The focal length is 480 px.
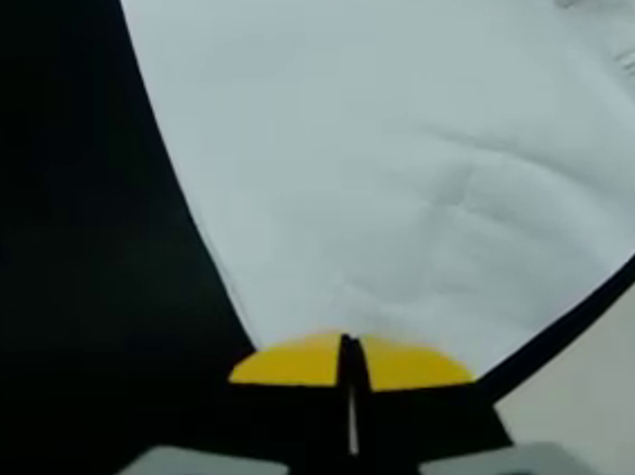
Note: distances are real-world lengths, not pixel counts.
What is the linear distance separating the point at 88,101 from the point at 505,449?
17.4 centimetres

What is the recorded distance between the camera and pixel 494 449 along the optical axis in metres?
0.07

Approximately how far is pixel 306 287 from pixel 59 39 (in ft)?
0.51

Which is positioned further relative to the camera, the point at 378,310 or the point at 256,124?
the point at 256,124

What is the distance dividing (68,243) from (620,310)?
0.19m

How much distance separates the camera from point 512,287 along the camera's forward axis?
0.14 metres

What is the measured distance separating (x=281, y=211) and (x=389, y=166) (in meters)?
0.04

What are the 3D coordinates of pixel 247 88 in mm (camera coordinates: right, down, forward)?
(-26, -55, 169)

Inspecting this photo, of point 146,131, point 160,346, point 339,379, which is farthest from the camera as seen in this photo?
point 146,131

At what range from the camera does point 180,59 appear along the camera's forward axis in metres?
0.17

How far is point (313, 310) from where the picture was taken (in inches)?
5.31

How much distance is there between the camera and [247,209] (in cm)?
14.8

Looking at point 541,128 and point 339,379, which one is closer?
point 339,379

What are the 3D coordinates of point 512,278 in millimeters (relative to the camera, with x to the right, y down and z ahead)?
(60, 15, 140)

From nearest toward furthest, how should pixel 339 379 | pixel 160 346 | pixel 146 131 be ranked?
pixel 339 379 < pixel 160 346 < pixel 146 131

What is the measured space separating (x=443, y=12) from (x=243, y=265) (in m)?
0.14

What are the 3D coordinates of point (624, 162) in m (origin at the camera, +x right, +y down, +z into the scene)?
(0.122, -0.023, 0.159)

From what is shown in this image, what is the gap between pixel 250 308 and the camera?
0.14 metres

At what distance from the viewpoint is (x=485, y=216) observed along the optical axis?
0.15 metres

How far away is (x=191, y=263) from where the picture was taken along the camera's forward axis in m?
0.14

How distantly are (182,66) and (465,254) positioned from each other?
4.98 inches

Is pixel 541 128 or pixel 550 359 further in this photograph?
pixel 541 128

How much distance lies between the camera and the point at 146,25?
0.18 meters
